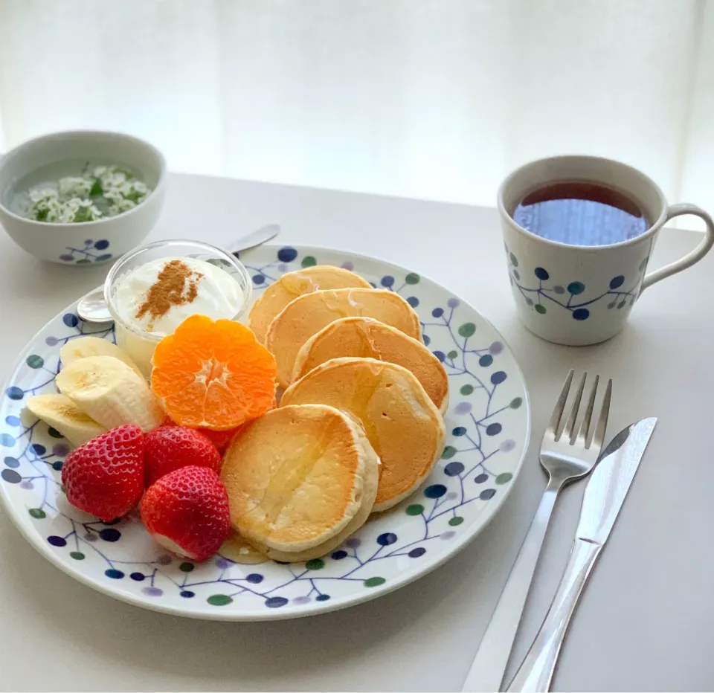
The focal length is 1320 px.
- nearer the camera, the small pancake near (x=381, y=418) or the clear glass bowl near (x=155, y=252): small pancake
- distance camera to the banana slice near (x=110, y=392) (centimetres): 60
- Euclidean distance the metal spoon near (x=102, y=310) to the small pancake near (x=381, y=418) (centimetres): 17
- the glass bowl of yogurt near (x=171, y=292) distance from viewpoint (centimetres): 67
